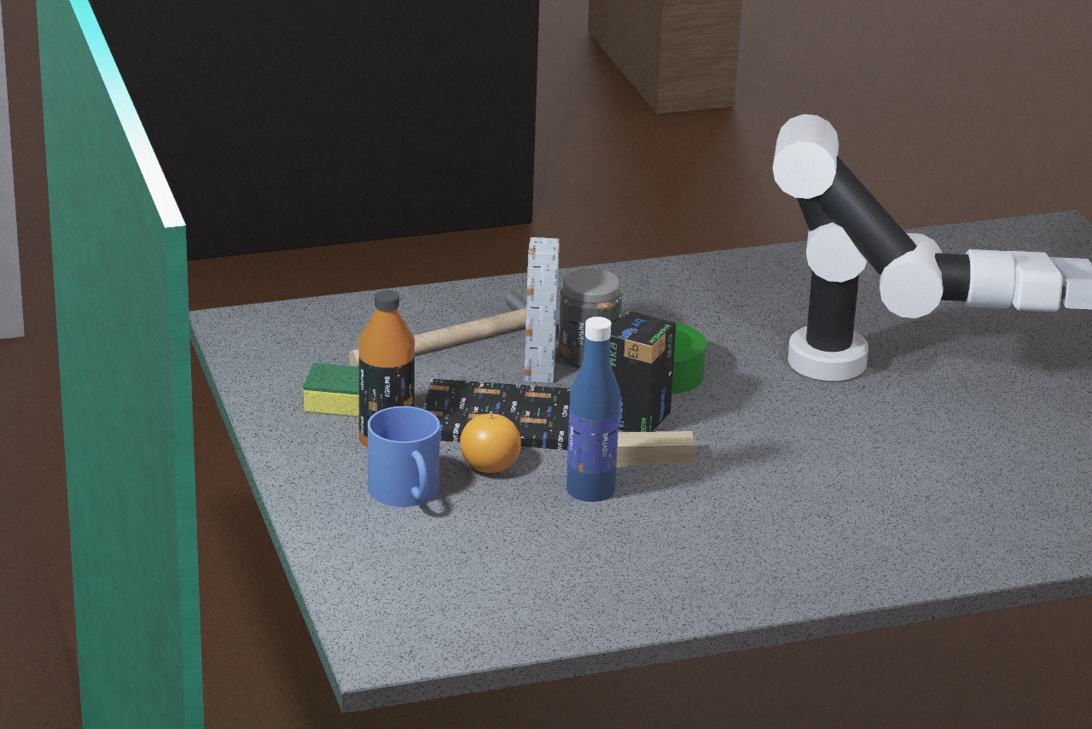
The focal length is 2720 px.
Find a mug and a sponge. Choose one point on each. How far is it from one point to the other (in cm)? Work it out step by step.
Mug: pixel (403, 456), depth ≈ 324.5 cm
Sponge: pixel (332, 389), depth ≈ 344.9 cm
Gap in the image plane ≈ 12.8 cm
Depth gap = 344.9 - 324.5 = 20.4 cm
Distance = √(gap in the image plane² + depth gap²) = √(12.8² + 20.4²) = 24.1 cm
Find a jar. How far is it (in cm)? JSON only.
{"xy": [583, 305], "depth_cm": 354.6}
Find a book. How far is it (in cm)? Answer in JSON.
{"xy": [509, 401], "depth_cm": 348.3}
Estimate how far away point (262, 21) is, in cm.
512.8
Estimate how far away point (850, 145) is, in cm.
590.3
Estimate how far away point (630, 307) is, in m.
3.748
